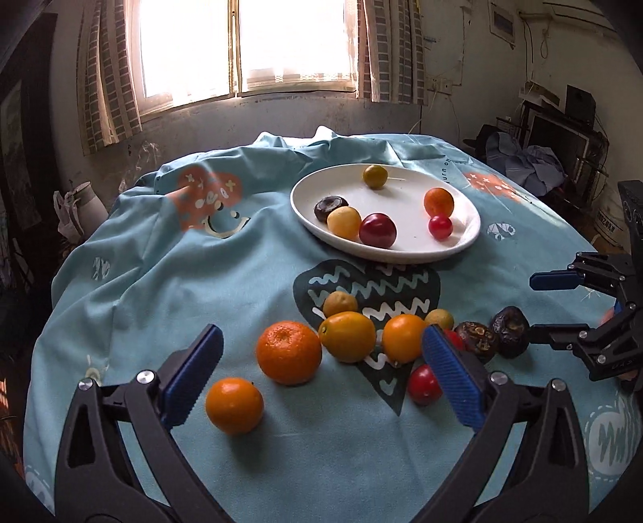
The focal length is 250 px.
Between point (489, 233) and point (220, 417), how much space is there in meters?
0.379

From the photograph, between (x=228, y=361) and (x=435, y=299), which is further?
(x=435, y=299)

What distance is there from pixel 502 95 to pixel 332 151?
146.6cm

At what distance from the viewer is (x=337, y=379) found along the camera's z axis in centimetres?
16.5

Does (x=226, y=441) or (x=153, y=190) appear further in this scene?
(x=153, y=190)

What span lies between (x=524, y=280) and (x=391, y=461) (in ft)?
0.813

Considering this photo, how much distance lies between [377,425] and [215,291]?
7.27 inches

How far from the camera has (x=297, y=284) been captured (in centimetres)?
22.9

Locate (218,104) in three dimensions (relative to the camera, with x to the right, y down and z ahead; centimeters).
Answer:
(-45.8, -66.6, 87.5)

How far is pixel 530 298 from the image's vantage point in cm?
19.6

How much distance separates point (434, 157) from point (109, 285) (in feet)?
2.042

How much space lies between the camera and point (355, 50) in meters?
0.782

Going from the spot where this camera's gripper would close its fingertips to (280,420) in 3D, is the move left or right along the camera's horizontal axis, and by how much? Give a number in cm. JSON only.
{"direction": "left", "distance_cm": 2.7}

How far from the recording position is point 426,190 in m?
0.375

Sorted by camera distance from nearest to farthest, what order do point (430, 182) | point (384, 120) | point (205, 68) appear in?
1. point (430, 182)
2. point (205, 68)
3. point (384, 120)

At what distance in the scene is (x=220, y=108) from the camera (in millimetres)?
890

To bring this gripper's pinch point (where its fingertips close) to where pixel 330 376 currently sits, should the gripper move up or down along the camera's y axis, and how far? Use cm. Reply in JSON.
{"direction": "down", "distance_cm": 5.5}

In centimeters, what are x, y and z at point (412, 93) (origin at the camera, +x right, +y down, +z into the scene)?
(40.1, -71.7, 87.2)

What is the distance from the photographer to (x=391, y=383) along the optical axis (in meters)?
0.160

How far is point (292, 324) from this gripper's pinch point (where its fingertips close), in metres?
0.042

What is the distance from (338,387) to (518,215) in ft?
1.330

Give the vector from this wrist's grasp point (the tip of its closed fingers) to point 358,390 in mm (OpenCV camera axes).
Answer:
(27, 62, 27)

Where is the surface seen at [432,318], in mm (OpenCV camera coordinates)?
(90, 51, 182)

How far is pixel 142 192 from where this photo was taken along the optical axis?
37.7 cm

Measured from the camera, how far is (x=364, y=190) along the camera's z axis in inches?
15.26

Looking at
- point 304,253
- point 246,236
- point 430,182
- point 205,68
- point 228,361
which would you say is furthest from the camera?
point 205,68

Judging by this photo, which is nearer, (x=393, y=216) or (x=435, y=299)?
(x=435, y=299)
